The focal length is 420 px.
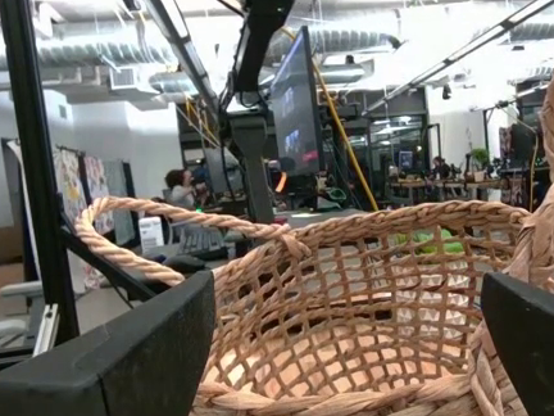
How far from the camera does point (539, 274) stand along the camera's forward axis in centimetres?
12.2

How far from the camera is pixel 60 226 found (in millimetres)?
721

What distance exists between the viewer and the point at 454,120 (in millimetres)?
5343

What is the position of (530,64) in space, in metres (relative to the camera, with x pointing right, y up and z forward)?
(3.302, 1.867, 5.153)

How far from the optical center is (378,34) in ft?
15.77

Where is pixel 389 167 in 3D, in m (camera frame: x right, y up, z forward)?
(1.522, 0.543, 5.536)

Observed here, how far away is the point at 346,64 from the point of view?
5524 millimetres

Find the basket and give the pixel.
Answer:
[358,329]

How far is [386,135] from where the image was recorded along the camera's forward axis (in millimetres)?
5553

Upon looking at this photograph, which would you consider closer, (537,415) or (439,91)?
(537,415)

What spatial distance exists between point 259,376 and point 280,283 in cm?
9.4

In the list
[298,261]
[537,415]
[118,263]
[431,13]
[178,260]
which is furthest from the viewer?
[431,13]

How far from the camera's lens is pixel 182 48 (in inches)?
146.66

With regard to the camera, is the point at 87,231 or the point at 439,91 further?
the point at 439,91

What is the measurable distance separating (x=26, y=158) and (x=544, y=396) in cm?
78.4

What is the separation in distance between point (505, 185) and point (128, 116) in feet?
15.49

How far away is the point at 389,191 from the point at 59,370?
5.70 meters

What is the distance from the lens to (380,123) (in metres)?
5.57
